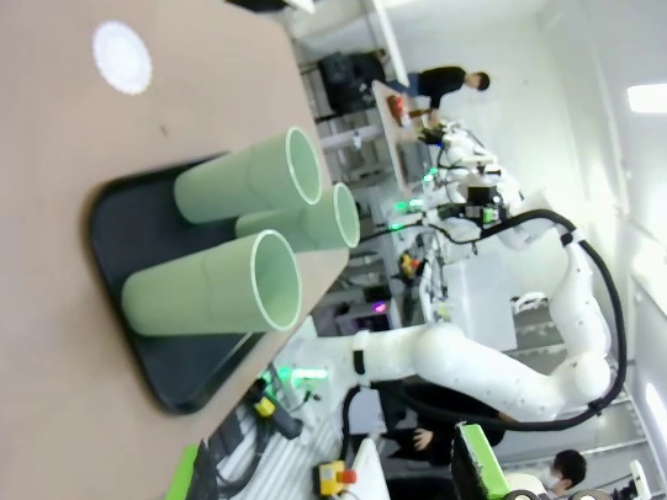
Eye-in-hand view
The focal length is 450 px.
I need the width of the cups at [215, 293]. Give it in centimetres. 7.5 cm.
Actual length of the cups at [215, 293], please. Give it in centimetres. 17.4 cm.
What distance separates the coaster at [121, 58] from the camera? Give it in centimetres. 45.2 cm.
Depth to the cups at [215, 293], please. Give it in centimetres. 36.0 cm.
